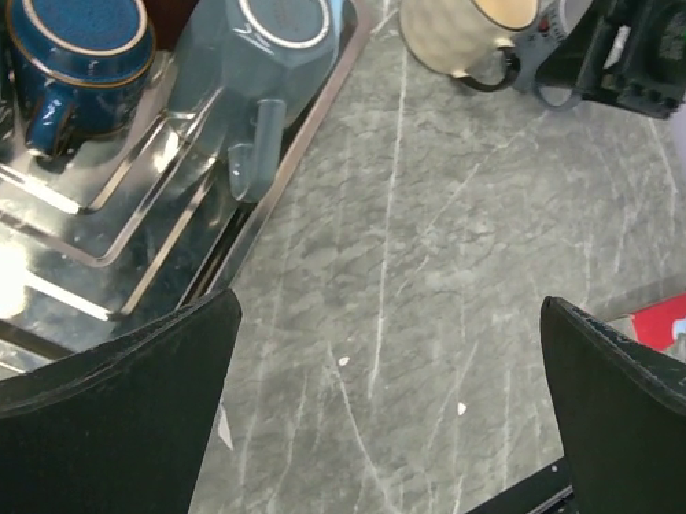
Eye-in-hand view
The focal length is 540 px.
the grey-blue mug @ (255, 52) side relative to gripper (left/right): left
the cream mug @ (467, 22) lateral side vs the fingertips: right
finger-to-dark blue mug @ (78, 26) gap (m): 0.209
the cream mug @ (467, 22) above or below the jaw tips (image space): above
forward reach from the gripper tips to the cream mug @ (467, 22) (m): 0.306
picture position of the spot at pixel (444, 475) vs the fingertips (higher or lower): lower
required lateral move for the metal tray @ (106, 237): left
